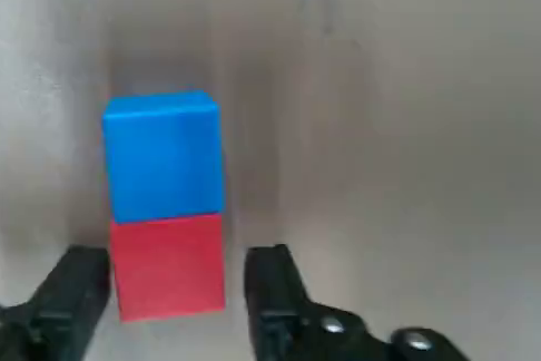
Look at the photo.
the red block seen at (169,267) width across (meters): 0.03
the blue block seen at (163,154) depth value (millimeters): 128
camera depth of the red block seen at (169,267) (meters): 0.14
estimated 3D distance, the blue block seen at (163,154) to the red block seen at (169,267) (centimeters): 4
